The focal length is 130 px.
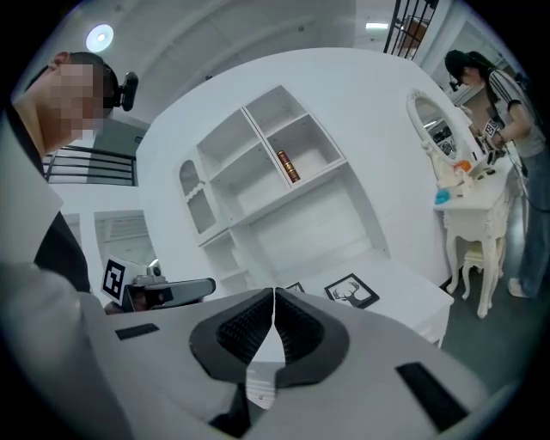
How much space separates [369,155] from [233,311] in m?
0.98

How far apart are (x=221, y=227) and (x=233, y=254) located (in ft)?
1.23

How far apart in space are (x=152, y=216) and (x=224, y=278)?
1.46 metres

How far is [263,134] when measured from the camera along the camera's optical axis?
0.61 metres

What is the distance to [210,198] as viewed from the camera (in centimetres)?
71.4

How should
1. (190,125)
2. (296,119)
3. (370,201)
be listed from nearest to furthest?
(370,201) → (296,119) → (190,125)

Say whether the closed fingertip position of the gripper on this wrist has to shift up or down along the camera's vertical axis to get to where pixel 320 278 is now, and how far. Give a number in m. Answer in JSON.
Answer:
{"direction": "down", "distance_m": 0.276}

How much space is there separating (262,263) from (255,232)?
0.762 feet

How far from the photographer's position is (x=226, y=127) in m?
0.71

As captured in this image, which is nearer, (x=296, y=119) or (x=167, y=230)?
(x=296, y=119)

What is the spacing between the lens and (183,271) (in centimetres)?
118.4

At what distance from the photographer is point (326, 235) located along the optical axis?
31.29 inches

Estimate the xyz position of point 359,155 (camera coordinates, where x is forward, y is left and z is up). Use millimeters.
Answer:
(675, -537, 417)

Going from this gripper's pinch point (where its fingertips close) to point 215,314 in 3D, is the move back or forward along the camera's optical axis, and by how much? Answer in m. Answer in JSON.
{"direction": "back", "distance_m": 0.046}

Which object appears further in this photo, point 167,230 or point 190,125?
point 167,230

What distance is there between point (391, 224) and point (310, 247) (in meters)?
0.54

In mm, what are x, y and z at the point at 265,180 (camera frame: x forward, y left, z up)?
(871, 61, 281)

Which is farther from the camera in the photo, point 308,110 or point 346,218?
point 346,218

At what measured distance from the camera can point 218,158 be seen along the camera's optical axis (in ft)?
3.03

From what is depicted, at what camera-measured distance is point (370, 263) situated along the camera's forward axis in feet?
1.83

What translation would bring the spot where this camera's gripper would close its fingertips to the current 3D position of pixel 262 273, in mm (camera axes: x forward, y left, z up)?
(672, 64, -274)

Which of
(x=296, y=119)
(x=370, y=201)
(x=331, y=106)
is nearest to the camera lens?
(x=370, y=201)

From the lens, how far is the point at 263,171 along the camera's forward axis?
0.87 metres

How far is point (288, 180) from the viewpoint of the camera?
594mm

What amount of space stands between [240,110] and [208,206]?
630 mm

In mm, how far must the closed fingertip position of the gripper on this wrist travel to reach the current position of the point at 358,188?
637

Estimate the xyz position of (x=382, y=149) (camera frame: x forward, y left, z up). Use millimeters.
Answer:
(627, -704, 469)
